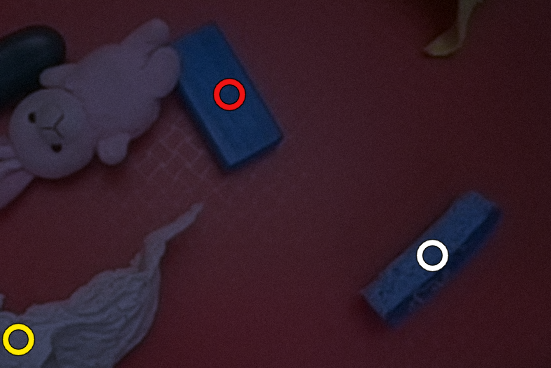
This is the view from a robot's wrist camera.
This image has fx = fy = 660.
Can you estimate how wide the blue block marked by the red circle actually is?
about 1.2 inches

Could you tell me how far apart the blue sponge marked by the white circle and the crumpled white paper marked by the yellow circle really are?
about 6.9 inches

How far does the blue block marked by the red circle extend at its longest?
about 2.5 inches

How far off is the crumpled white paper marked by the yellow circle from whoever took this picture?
about 10.6 inches

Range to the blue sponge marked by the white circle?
about 10.7 inches

